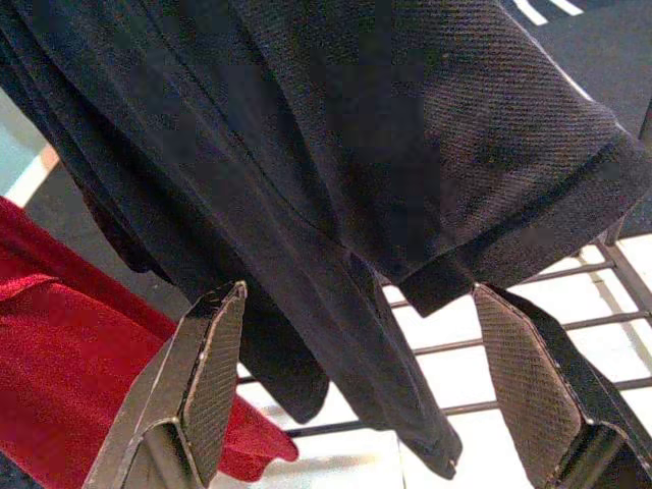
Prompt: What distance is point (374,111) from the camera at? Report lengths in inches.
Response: 4.3

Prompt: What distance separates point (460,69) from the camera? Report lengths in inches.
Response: 3.7

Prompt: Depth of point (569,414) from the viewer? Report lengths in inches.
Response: 2.7

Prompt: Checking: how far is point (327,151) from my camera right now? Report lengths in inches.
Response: 4.7

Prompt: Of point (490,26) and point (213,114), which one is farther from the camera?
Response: point (213,114)

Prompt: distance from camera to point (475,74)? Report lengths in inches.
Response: 3.7

